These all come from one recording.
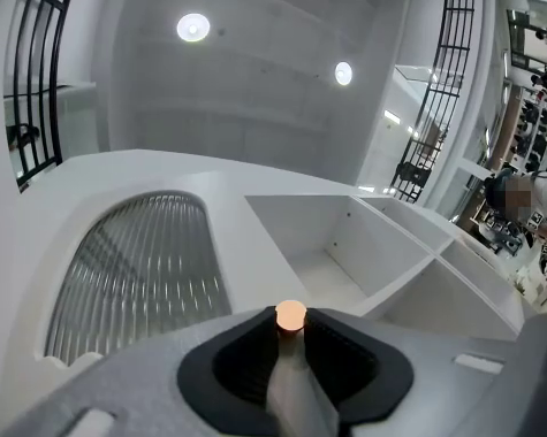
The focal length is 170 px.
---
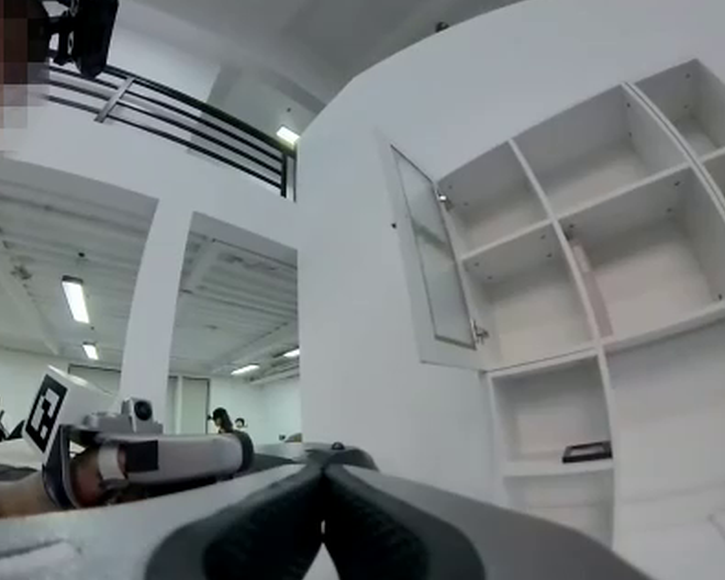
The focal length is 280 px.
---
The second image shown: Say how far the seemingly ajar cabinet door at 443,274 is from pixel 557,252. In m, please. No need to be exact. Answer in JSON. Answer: {"estimate_m": 0.4}
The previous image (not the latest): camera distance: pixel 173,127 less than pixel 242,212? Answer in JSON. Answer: {"estimate": false}
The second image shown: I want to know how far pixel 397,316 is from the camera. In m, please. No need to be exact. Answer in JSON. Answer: {"estimate_m": 1.2}
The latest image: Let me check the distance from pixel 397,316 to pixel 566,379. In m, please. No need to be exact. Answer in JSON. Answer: {"estimate_m": 0.7}
